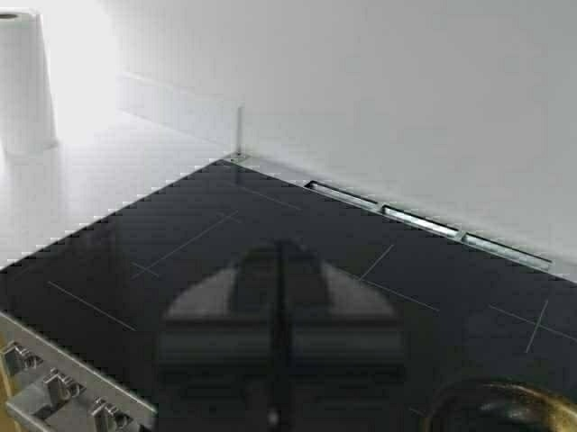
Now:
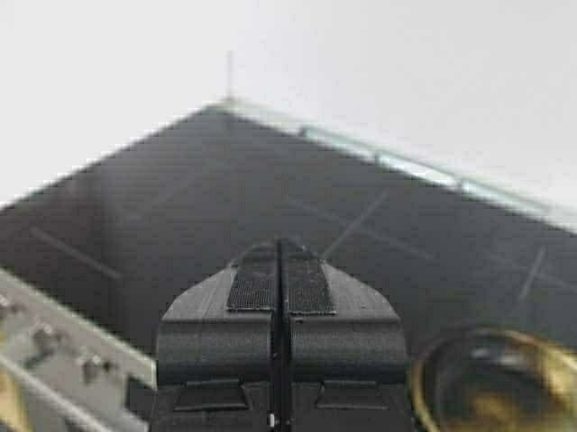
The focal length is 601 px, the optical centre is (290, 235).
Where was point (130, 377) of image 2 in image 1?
[142, 427]
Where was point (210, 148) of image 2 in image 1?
[221, 198]
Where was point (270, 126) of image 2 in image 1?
[279, 177]
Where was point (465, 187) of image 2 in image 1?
[470, 238]
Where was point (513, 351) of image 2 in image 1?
[521, 405]
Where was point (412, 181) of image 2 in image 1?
[419, 231]
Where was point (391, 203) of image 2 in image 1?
[398, 254]
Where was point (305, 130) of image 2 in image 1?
[311, 181]
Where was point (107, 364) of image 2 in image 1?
[121, 415]
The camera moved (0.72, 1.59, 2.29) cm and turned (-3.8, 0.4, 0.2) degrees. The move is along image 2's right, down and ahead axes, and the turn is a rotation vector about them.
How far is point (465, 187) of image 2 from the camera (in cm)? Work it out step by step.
Same point in image 1: (470, 238)
Lens distortion: small
With the camera's turn undone = (470, 238) rotated by (3.8, -0.4, -0.2) degrees = (466, 198)
Disparity in y = 198 - 187 = 11 px
Pixels from centre = 198 - 235 = -37 px
Depth = (focal length · move down - pixels from centre · move ahead) / disparity = (601 · 1.59 - (-37) · 2.29) / 11 = (955.59 - (-84.73)) / 11 = 1040.32 / 11 = 94.6 cm
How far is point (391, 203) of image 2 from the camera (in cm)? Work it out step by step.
Same point in image 1: (398, 254)
Lens distortion: small
With the camera's turn undone = (398, 254) rotated by (3.8, -0.4, -0.2) degrees = (394, 214)
Disparity in y = 214 - 203 = 11 px
Pixels from centre = 214 - 235 = -21 px
Depth = (focal length · move down - pixels from centre · move ahead) / disparity = (601 · 1.59 - (-21) · 2.29) / 11 = (955.59 - (-48.09)) / 11 = 1003.68 / 11 = 91.2 cm
